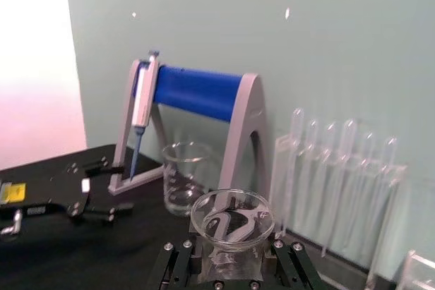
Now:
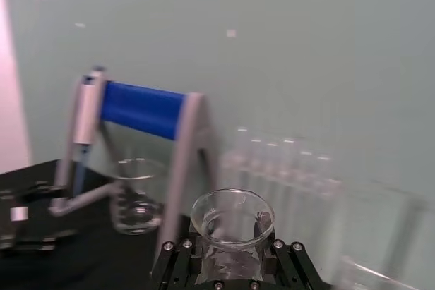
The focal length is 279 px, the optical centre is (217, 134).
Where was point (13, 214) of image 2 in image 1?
[81, 186]
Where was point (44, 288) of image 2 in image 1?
[106, 257]
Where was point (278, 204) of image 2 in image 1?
[333, 191]
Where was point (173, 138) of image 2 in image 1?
[226, 120]
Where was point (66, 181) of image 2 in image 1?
[124, 161]
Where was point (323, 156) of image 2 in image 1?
[386, 141]
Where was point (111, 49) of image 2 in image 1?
[164, 36]
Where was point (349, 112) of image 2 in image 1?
[420, 92]
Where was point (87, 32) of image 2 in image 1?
[141, 20]
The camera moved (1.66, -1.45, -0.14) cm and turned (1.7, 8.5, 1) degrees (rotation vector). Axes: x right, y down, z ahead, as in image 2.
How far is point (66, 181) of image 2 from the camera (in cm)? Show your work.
In image 1: (124, 161)
Lens distortion: small
With the camera's turn undone = (124, 161) rotated by (-1.7, -8.5, -1) degrees = (75, 174)
Disparity in x = 75 − 66 = 9 px, too small to triangulate
Depth by eye ≈ 54.0 cm
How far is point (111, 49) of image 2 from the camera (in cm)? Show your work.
In image 1: (164, 36)
Lens distortion: small
With the camera's turn undone = (164, 36) rotated by (-1.7, -8.5, -1) degrees = (119, 43)
Disparity in x = 119 − 111 = 8 px, too small to triangulate
Depth by eye ≈ 60.7 cm
